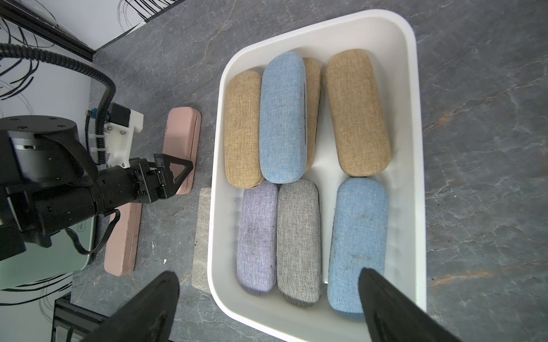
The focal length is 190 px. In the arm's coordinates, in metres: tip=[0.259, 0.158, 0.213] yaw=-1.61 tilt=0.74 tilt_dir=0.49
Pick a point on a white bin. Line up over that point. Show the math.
White bin: at (377, 31)
Where the gripper would land: (328, 230)
Error right in the image ~ 0.073 m
Error up in the image ~ 0.223 m
Image right, in the arm's axes = (cos(yaw), sin(yaw)) = (cos(-1.61), sin(-1.61)) = (-0.039, -0.999)
Image up, in the arm's axes = (-sin(yaw), cos(yaw)) = (0.999, -0.039)
Move = error right * image right + error up * image up = 0.073 * (-0.039, -0.999) + 0.223 * (0.999, -0.039) = (0.220, -0.082) m
New position = tip + move = (0.259, 0.158) + (0.220, -0.082) = (0.479, 0.076) m
Distance to move = sqrt(0.220**2 + (-0.082)**2) = 0.235 m
Lined up to begin with (within 0.02 m)? 0.235 >= 0.02, so no
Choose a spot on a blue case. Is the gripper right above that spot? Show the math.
Blue case: at (282, 130)
Where the gripper would land: (328, 230)
Error right in the image ~ -0.038 m
Error up in the image ~ 0.118 m
Image right, in the arm's axes = (cos(yaw), sin(yaw)) = (cos(-1.61), sin(-1.61)) = (-0.039, -0.999)
Image up, in the arm's axes = (-sin(yaw), cos(yaw)) = (0.999, -0.039)
Move = error right * image right + error up * image up = -0.038 * (-0.039, -0.999) + 0.118 * (0.999, -0.039) = (0.119, 0.033) m
New position = tip + move = (0.259, 0.158) + (0.119, 0.033) = (0.378, 0.191) m
Distance to move = sqrt(0.119**2 + 0.033**2) = 0.123 m
Lined up (within 0.02 m)? 0.123 >= 0.02, so no
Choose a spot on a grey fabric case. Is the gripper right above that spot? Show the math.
Grey fabric case: at (299, 228)
Where the gripper would land: (328, 230)
Error right in the image ~ -0.030 m
Error up in the image ~ 0.005 m
Image right, in the arm's axes = (cos(yaw), sin(yaw)) = (cos(-1.61), sin(-1.61)) = (-0.039, -0.999)
Image up, in the arm's axes = (-sin(yaw), cos(yaw)) = (0.999, -0.039)
Move = error right * image right + error up * image up = -0.030 * (-0.039, -0.999) + 0.005 * (0.999, -0.039) = (0.006, 0.030) m
New position = tip + move = (0.259, 0.158) + (0.006, 0.030) = (0.265, 0.188) m
Distance to move = sqrt(0.006**2 + 0.030**2) = 0.031 m
Lined up (within 0.02 m)? 0.031 >= 0.02, so no
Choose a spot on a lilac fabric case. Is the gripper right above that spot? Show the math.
Lilac fabric case: at (255, 262)
Where the gripper would land: (328, 230)
Error right in the image ~ -0.095 m
Error up in the image ~ -0.043 m
Image right, in the arm's axes = (cos(yaw), sin(yaw)) = (cos(-1.61), sin(-1.61)) = (-0.039, -0.999)
Image up, in the arm's axes = (-sin(yaw), cos(yaw)) = (0.999, -0.039)
Move = error right * image right + error up * image up = -0.095 * (-0.039, -0.999) + (-0.043) * (0.999, -0.039) = (-0.039, 0.097) m
New position = tip + move = (0.259, 0.158) + (-0.039, 0.097) = (0.220, 0.255) m
Distance to move = sqrt((-0.039)**2 + 0.097**2) = 0.105 m
Lined up (within 0.02 m)? 0.105 >= 0.02, so no
